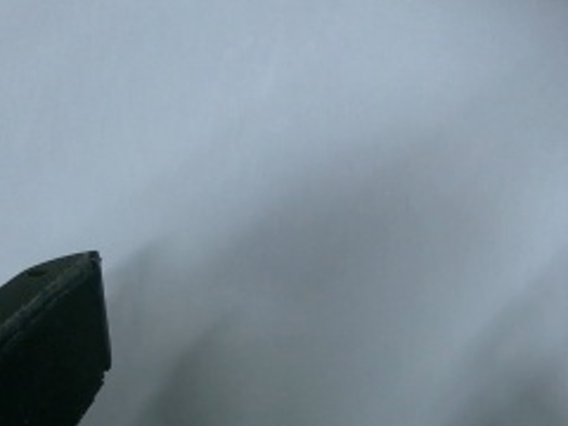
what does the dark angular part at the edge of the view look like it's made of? it looks like black plastic or rubber.
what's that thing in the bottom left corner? a dark gripper finger
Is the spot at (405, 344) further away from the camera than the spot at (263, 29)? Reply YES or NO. NO
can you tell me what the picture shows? a plain pale grey surface with soft shadows across it, and a dark gripper tip poking in from the left.
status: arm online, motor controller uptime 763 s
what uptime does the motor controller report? 763 s
